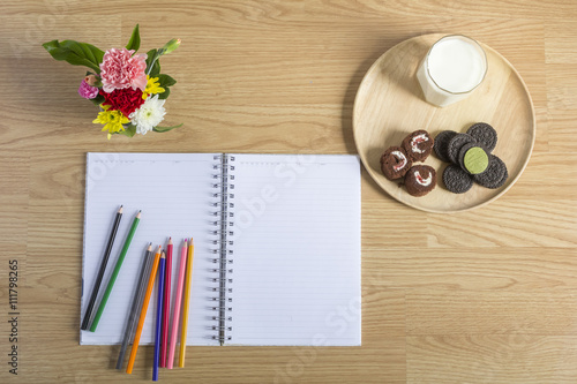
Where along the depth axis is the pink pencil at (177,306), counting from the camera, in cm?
Depth: 84.3 cm.
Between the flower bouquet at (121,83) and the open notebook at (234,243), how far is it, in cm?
Just about 25.5 cm.
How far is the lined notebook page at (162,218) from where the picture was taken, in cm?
Roughly 86.2 cm from the viewpoint.
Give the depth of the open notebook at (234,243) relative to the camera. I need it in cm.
It's about 85.7 cm away.
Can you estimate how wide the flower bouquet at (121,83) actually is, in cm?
Approximately 18.8 cm.
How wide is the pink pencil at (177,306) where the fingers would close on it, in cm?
My estimate is 0.6 cm.
